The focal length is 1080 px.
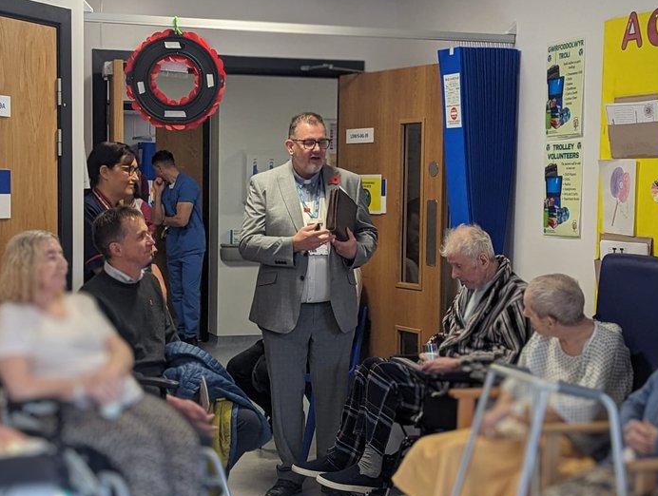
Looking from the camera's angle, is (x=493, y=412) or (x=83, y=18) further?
(x=83, y=18)

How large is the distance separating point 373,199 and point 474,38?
3.98 ft

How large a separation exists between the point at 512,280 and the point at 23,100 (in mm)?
2169

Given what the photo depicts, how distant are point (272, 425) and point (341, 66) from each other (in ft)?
9.91

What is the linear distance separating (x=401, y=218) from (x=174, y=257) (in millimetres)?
2074

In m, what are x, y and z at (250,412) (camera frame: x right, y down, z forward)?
(-0.32, 0.67, 4.36)

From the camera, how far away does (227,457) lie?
436 centimetres

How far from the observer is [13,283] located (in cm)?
320

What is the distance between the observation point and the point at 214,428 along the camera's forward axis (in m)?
4.28

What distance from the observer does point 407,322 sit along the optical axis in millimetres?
6379

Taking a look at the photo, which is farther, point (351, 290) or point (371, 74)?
point (371, 74)

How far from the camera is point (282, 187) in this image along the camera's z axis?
16.1 ft

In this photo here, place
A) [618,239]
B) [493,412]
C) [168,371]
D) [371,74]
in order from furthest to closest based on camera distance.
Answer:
[371,74] → [618,239] → [168,371] → [493,412]

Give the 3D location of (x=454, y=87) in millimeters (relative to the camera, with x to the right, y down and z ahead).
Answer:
(664, -848, 5816)

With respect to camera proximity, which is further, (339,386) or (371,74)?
(371,74)

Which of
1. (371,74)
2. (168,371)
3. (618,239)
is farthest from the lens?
(371,74)

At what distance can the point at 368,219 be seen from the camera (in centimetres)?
505

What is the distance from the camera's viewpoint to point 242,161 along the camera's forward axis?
910cm

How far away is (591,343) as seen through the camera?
13.3ft

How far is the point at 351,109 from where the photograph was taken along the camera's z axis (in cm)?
687

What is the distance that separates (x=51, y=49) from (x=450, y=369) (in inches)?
86.0

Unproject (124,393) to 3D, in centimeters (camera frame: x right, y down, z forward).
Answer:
(-61, 43, 317)

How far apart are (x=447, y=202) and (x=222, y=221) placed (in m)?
3.37
